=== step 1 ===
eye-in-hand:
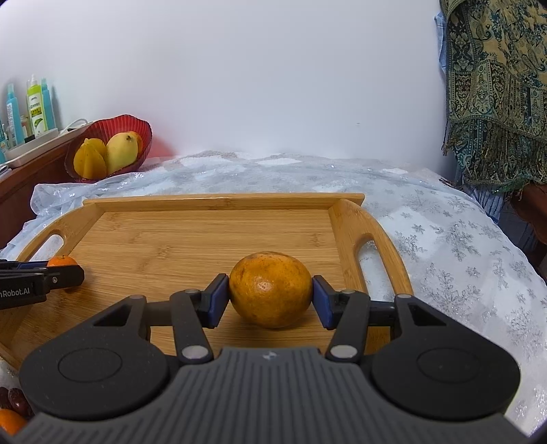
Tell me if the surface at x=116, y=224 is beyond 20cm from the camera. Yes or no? Yes
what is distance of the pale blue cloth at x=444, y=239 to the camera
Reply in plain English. That's 24.6cm.
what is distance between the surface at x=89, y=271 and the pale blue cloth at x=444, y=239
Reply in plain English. They're about 38.9cm apart.
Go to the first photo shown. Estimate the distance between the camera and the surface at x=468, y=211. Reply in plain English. Depth: 30.5cm.
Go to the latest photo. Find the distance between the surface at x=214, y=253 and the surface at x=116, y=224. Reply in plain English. The distance is about 15.1cm.
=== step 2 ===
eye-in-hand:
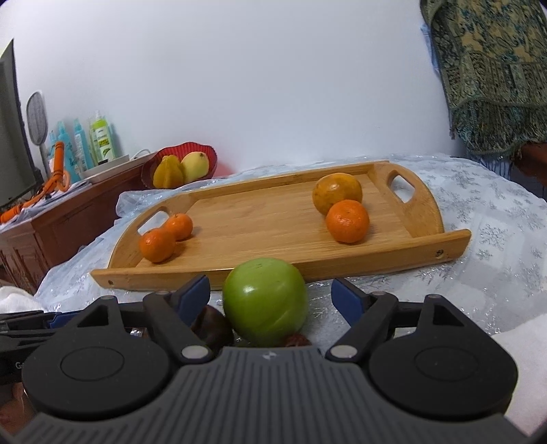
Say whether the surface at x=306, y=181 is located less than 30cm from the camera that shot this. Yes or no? No
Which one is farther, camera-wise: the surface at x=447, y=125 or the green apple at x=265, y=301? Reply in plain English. The surface at x=447, y=125 is the more distant one.
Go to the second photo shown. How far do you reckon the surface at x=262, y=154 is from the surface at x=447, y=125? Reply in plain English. Close to 59.1cm.
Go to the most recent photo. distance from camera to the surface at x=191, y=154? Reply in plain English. About 60.4cm.
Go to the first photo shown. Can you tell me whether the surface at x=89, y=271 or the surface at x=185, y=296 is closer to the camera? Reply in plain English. The nearer one is the surface at x=185, y=296.
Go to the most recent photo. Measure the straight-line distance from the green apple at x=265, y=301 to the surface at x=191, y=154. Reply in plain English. Somewhere around 54.3cm.
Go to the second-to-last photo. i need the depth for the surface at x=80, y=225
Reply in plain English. Close to 26.0cm.
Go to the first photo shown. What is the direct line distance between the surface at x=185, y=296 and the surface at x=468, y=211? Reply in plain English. They're about 40.0cm apart.
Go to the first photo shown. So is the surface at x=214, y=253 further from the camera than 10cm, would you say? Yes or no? Yes
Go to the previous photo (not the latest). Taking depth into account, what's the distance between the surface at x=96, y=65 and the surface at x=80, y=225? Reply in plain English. About 55.2cm apart.
